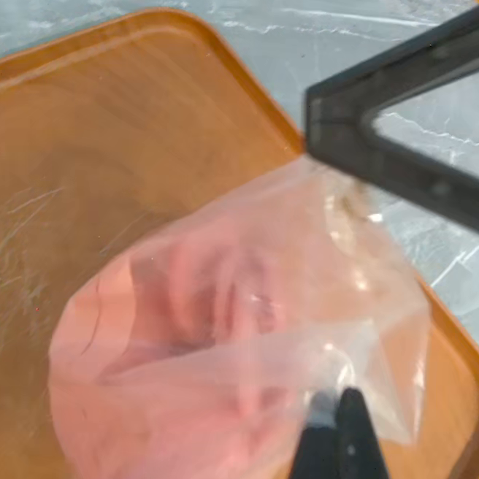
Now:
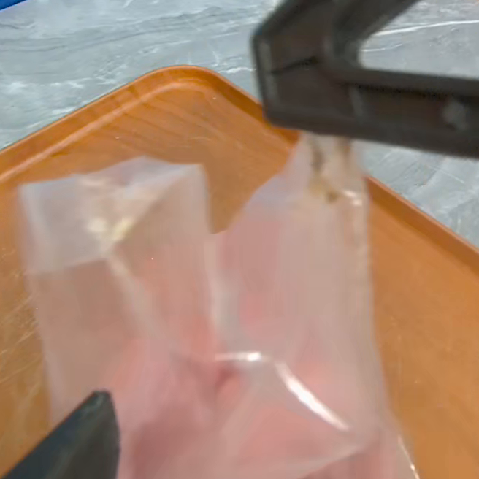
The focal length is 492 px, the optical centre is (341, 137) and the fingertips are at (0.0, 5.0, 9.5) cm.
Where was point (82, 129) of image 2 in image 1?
[61, 59]
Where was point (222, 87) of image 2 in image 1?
[218, 46]
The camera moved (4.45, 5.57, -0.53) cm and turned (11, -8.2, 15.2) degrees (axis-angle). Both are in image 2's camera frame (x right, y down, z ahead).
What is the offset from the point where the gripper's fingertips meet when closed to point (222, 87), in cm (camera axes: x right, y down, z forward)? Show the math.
Match in image 1: (218, 46)
Lens distortion: small
With the camera's turn undone = (218, 46) rotated by (-11, 8.2, -15.2) degrees = (285, 167)
Shift in y = 167 − 87 = 80 px
Pixels from centre = 167 − 137 = 30 px
Depth = (focal length × move down − pixels from centre × move ahead) / shift = (492 × 5.57 − 30 × (-0.53)) / 80 = (2740.44 − (-15.9)) / 80 = 2756.34 / 80 = 34.5 cm
Right of the camera ≈ -8.3 cm
Down from the camera ≈ -3.3 cm
From the fingertips = (right, down, depth) − fingertips = (-8.3, -3.3, 34.5) − (0.0, 5.0, 9.5) = (-8.3, -8.3, 25.0) cm
Between the fingers? no
